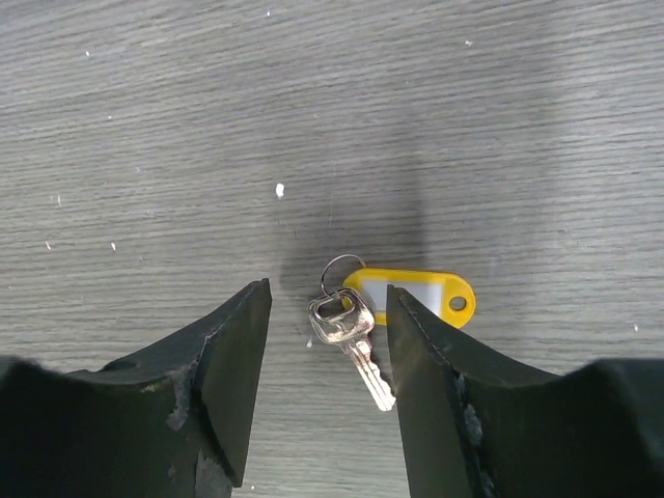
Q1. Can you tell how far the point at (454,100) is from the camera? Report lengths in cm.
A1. around 13.6 cm

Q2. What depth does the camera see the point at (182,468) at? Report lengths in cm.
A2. around 7.0 cm

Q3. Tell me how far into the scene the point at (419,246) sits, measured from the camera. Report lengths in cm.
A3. around 14.8 cm

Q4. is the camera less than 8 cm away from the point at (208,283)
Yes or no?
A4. no

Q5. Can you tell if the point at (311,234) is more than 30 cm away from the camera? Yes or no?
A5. no

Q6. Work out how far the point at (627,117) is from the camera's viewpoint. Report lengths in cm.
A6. around 12.7 cm

